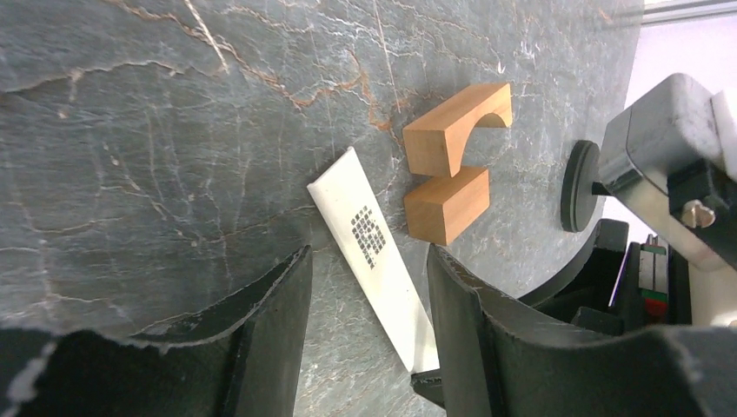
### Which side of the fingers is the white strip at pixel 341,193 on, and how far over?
Just about 0.011m to the left.

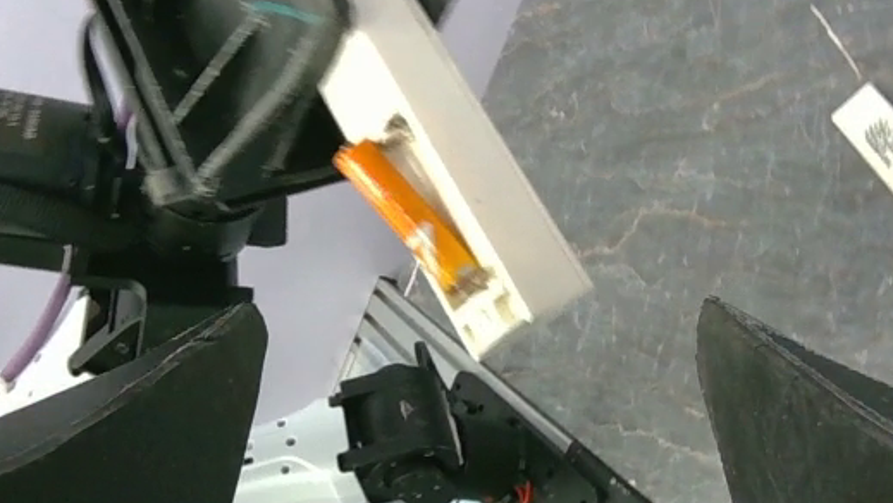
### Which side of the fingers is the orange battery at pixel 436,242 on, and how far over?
Just about 0.010m to the left.

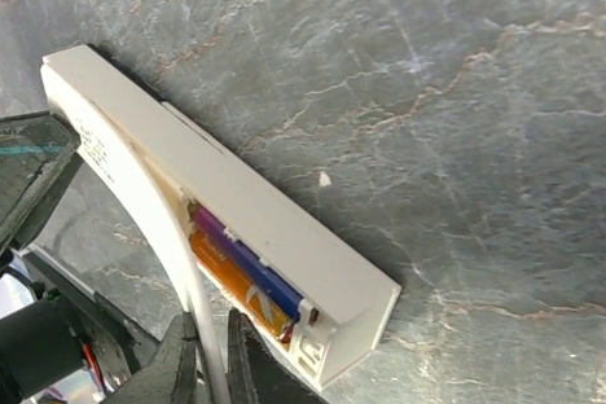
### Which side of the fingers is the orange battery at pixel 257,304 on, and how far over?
Just about 0.011m to the right.

